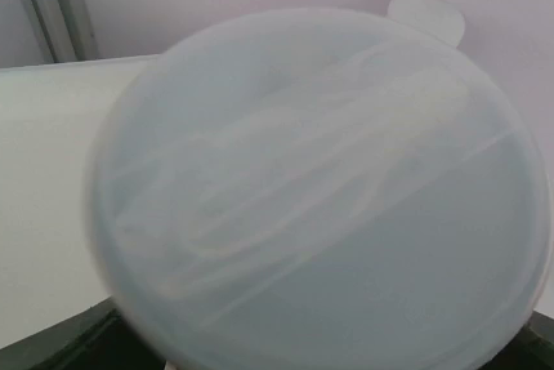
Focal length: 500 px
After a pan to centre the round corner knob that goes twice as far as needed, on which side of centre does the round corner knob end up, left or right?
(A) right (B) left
B
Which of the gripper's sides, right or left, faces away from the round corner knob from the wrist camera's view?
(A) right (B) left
B
